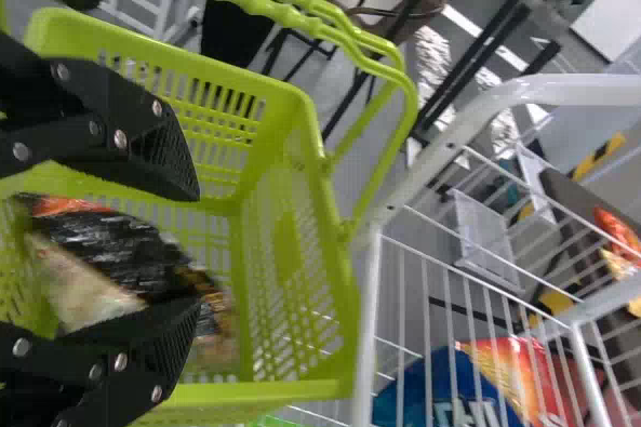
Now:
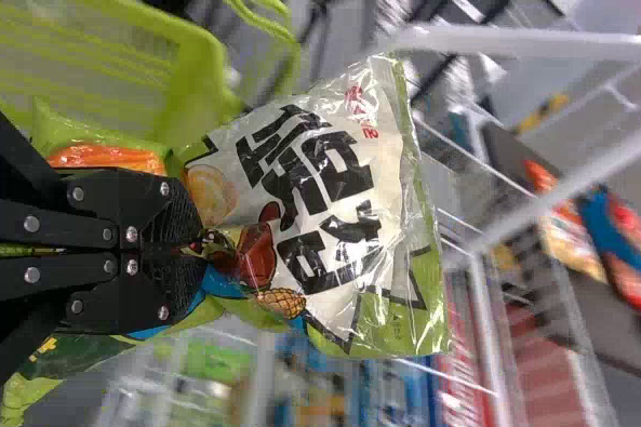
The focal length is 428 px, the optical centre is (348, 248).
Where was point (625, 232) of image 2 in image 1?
out of view
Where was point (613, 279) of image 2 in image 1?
out of view
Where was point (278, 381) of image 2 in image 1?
out of view
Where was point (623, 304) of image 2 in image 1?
out of view
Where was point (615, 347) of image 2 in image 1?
out of view
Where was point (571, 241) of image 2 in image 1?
out of view
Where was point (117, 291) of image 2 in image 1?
on the gripper
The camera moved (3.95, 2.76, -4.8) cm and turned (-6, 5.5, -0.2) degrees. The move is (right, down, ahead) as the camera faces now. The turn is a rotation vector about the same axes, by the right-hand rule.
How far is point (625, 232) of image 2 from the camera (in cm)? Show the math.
Same point in image 1: out of view, so can't triangulate
Depth ≈ 125.3 cm
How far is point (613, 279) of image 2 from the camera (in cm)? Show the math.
Same point in image 1: out of view, so can't triangulate
Depth ≈ 124.7 cm
